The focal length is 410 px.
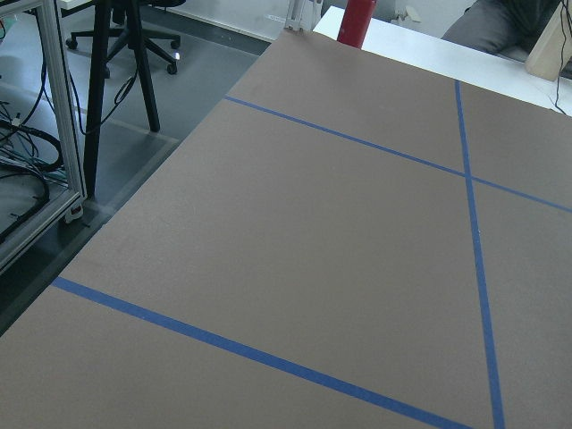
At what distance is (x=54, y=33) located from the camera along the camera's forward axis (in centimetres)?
110.3

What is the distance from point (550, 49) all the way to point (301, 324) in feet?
4.76

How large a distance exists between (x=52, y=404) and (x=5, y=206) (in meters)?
1.31

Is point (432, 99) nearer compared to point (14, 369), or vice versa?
point (14, 369)

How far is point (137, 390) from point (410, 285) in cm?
28.9

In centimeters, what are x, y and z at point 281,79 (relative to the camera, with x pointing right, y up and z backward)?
(-0.7, 24.5, -74.6)

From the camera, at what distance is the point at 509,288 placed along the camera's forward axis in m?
0.48

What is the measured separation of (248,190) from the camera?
509mm

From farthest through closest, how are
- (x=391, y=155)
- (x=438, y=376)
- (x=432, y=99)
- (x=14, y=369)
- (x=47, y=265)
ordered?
(x=47, y=265) → (x=432, y=99) → (x=391, y=155) → (x=438, y=376) → (x=14, y=369)

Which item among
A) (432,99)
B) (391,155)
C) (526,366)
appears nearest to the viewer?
(526,366)

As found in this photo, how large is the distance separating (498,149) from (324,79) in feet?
1.09

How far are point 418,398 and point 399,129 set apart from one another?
46.7 cm

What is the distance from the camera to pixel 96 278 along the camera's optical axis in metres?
0.38

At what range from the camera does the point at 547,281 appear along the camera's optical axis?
1.645ft

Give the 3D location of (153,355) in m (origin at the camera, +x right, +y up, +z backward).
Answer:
(-0.109, -0.114, -0.339)

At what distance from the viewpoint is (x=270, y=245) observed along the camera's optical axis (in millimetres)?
452

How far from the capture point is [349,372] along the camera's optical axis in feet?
1.19

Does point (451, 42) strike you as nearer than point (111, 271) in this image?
No

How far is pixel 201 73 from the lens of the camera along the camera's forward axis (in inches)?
99.27

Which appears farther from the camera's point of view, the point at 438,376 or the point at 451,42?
the point at 451,42

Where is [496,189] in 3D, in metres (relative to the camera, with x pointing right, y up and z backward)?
(0.318, 0.040, -0.626)

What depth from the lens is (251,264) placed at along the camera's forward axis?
42.9 centimetres

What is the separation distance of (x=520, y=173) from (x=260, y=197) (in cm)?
45.0
